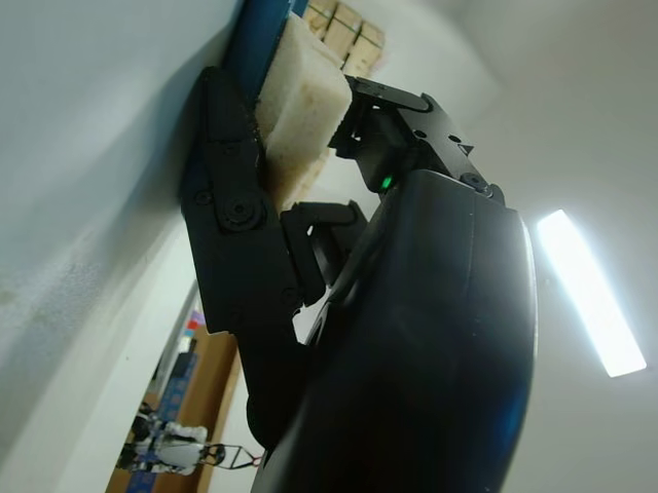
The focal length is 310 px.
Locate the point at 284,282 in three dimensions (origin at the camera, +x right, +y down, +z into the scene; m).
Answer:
(-0.009, 0.010, 0.073)

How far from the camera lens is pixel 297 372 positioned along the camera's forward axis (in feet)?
0.226

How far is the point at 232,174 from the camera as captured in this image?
0.256 feet

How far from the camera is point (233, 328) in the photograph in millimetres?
70

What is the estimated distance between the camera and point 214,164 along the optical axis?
0.255 feet

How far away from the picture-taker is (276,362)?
69mm

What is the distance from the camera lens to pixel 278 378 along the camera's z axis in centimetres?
6.9

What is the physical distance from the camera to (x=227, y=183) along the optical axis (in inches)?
3.04

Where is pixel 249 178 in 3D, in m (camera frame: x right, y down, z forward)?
(-0.018, -0.016, 0.078)

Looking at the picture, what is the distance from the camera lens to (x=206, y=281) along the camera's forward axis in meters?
0.072

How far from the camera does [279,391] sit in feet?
0.223

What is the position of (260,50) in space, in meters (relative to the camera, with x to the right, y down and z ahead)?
(-0.019, -0.061, 0.099)
